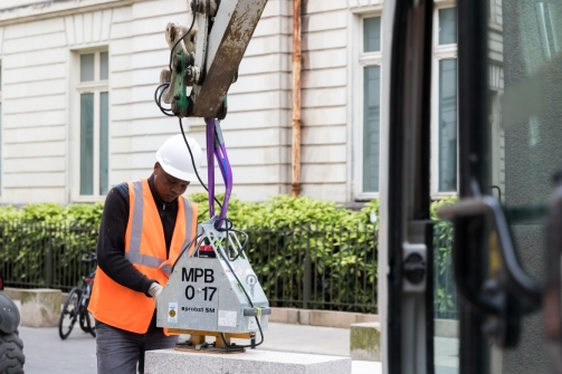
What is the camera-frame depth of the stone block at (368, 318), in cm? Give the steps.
Edge pixels: (355, 318), (378, 318)
Actual size parallel to the image plane: about 30.5 cm
Apparent size = 378 - 355 = 23 px
Focal length: about 1090 px
Distance from the camera = focal length * actual size / apparent size = 1090 * 30.5 / 23 = 1445.4 cm
